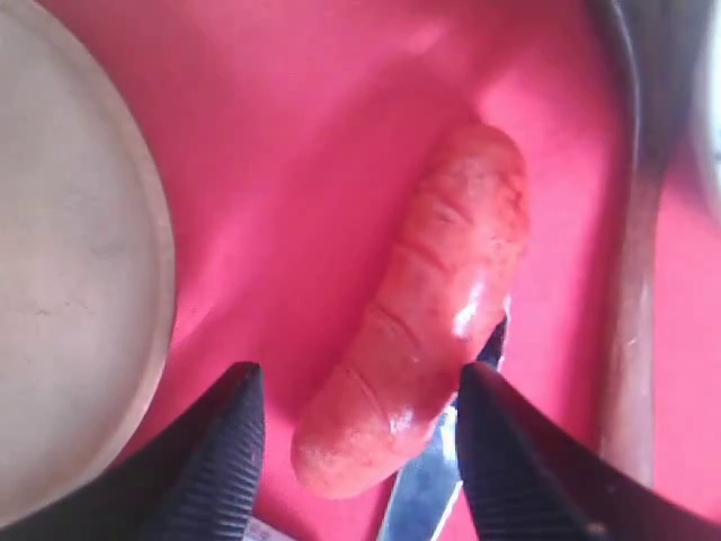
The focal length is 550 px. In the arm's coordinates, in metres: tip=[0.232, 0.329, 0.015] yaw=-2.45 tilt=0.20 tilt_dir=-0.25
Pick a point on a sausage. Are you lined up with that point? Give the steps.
Sausage: pixel (429, 316)
Where the gripper would land: (366, 396)
Gap right in the image ≈ 0.012 m
Gap up in the image ≈ 0.020 m
Image right, in the arm's axes = (cos(yaw), sin(yaw)) = (cos(-2.45), sin(-2.45)) = (-0.770, -0.638)
Image up, in the arm's axes = (-sin(yaw), cos(yaw)) = (0.638, -0.770)
Move = gap right * image right + gap up * image up = 0.012 * (-0.770, -0.638) + 0.020 * (0.638, -0.770) = (0.004, -0.023) m
New position = tip + move = (0.232, 0.329) + (0.004, -0.023) = (0.236, 0.306) m
Length of the move = sqrt(0.004^2 + (-0.023)^2) = 0.023 m
Lined up (within 0.02 m)? 0.023 >= 0.02, so no
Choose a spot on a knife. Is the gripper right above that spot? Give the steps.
Knife: pixel (420, 503)
Where the gripper would land: (366, 396)
Gap right in the image ≈ 0.013 m
Gap up in the image ≈ -0.039 m
Image right, in the arm's axes = (cos(yaw), sin(yaw)) = (cos(-2.45), sin(-2.45)) = (-0.770, -0.638)
Image up, in the arm's axes = (-sin(yaw), cos(yaw)) = (0.638, -0.770)
Move = gap right * image right + gap up * image up = 0.013 * (-0.770, -0.638) + (-0.039) * (0.638, -0.770) = (-0.035, 0.022) m
New position = tip + move = (0.232, 0.329) + (-0.035, 0.022) = (0.197, 0.351) m
Length of the move = sqrt((-0.035)^2 + 0.022^2) = 0.041 m
Lined up (within 0.02 m)? 0.041 >= 0.02, so no
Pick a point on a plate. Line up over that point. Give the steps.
Plate: pixel (68, 282)
Where the gripper would land: (366, 396)
Gap right in the image ≈ -0.080 m
Gap up in the image ≈ 0.018 m
Image right, in the arm's axes = (cos(yaw), sin(yaw)) = (cos(-2.45), sin(-2.45)) = (-0.770, -0.638)
Image up, in the arm's axes = (-sin(yaw), cos(yaw)) = (0.638, -0.770)
Move = gap right * image right + gap up * image up = -0.080 * (-0.770, -0.638) + 0.018 * (0.638, -0.770) = (0.073, 0.037) m
New position = tip + move = (0.232, 0.329) + (0.073, 0.037) = (0.305, 0.366) m
Length of the move = sqrt(0.073^2 + 0.037^2) = 0.082 m
Lined up already (within 0.02 m)? 0.082 >= 0.02, so no
